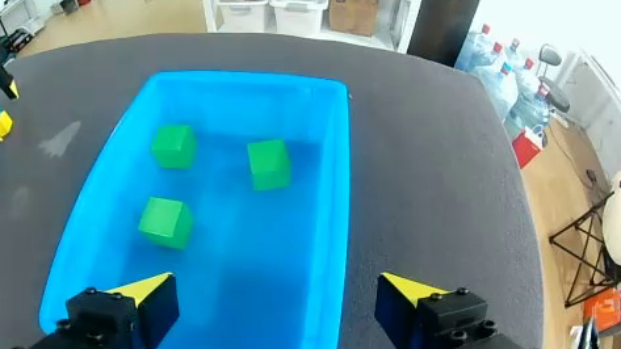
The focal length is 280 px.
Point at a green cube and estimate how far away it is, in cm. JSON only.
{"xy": [268, 156], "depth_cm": 21.4}
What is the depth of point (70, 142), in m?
0.271
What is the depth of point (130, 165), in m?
0.202
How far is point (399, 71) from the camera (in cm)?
33.8
